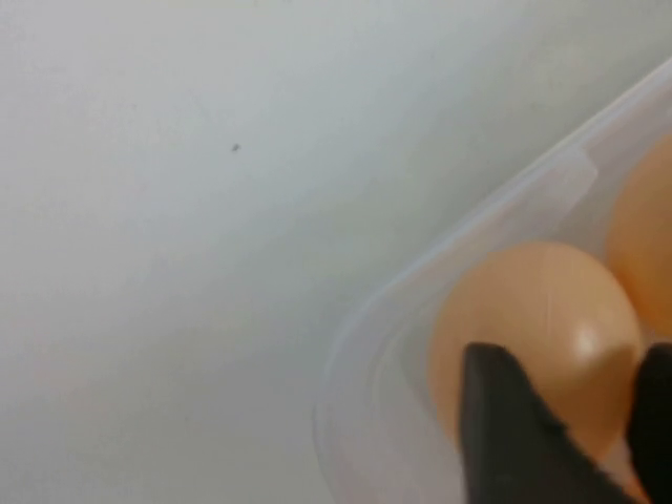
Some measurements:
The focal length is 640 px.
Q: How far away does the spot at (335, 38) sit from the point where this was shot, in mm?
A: 205 mm
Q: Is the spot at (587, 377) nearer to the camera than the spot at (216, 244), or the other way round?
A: The spot at (587, 377)
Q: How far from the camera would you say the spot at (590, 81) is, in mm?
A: 185 mm
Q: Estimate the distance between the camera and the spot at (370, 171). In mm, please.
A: 194 mm
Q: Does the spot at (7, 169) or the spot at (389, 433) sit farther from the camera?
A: The spot at (7, 169)
